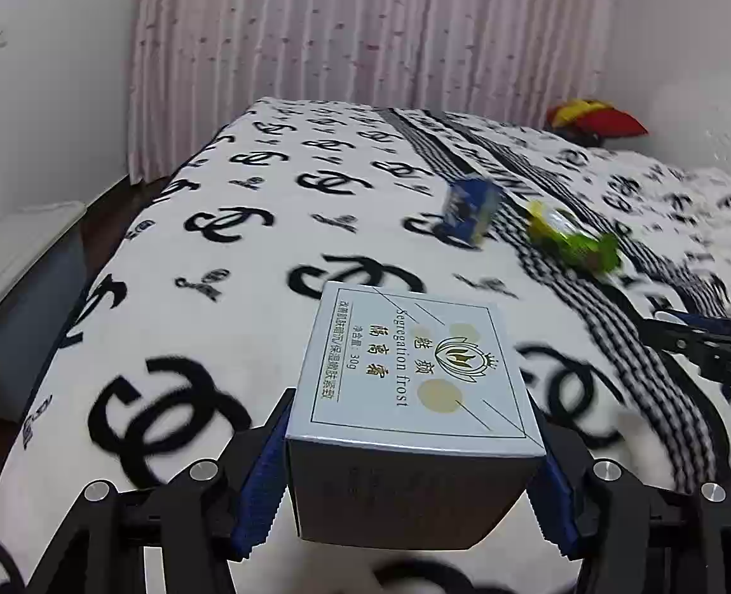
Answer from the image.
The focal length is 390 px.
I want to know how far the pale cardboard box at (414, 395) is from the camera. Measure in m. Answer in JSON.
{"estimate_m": 0.086}

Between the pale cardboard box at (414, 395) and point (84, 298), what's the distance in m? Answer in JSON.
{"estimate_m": 0.375}

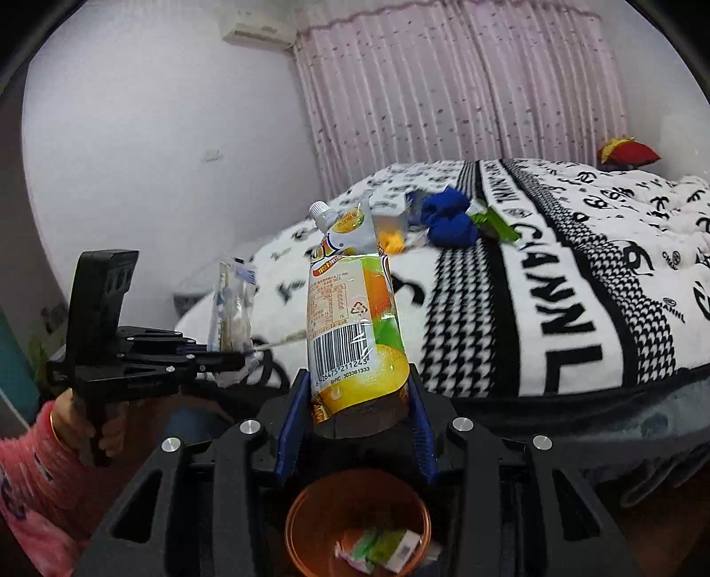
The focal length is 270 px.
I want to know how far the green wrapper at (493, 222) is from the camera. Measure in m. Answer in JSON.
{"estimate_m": 0.385}

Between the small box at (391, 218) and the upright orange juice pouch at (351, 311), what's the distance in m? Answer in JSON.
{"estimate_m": 0.365}

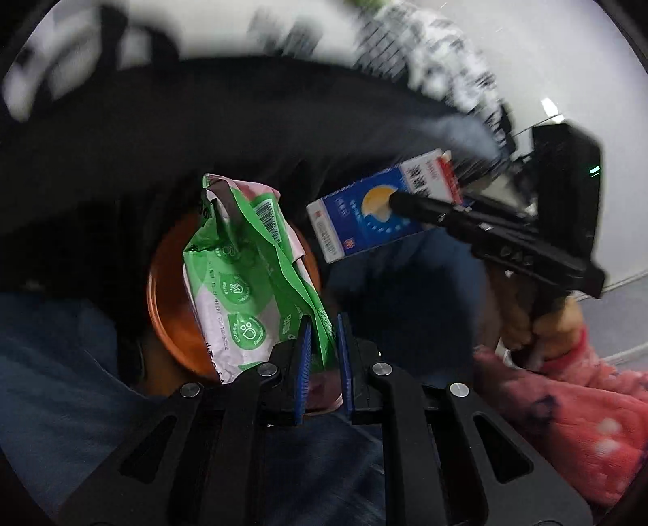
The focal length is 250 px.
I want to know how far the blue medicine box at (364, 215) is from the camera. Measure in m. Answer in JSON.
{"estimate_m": 0.184}

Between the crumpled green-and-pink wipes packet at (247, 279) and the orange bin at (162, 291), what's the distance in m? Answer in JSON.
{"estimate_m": 0.194}

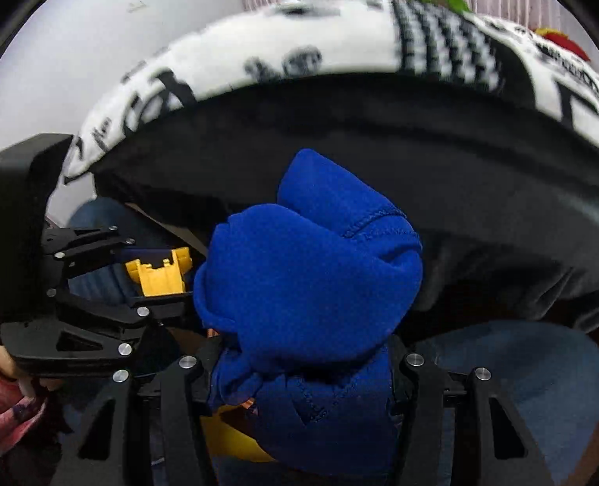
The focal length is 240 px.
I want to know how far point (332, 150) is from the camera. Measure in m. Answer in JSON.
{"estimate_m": 0.172}

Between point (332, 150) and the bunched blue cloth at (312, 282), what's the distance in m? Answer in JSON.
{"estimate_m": 0.138}

